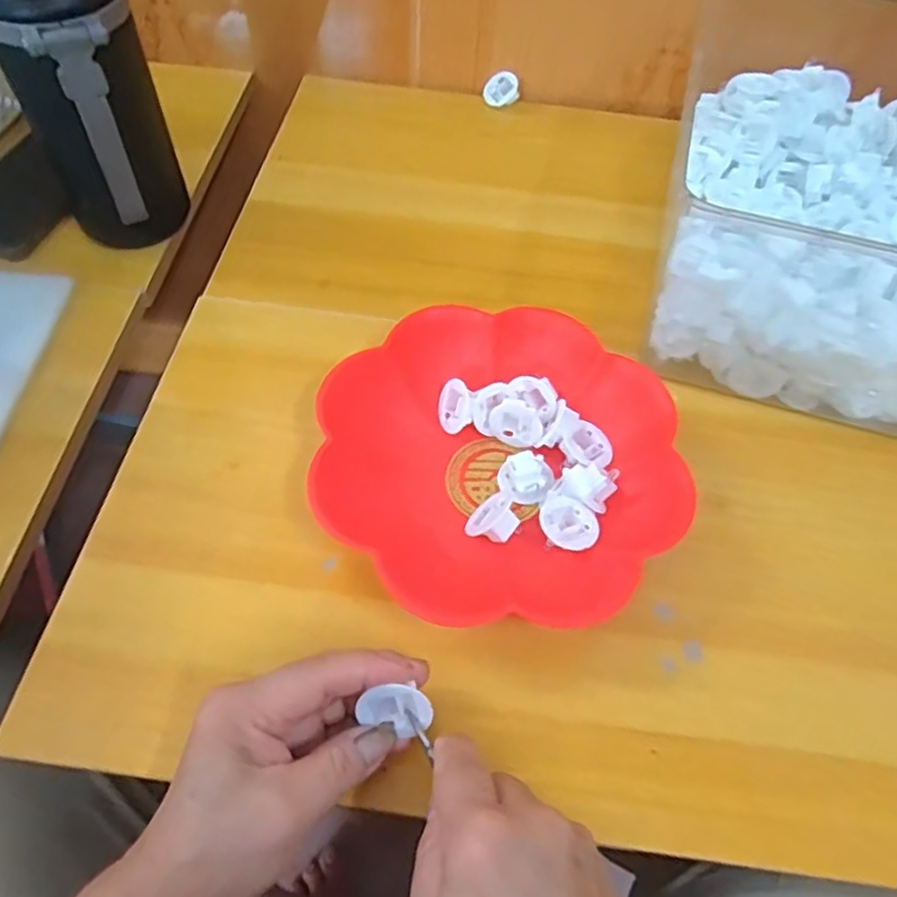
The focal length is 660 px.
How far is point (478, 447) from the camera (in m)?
0.354
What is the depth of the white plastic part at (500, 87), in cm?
61.7
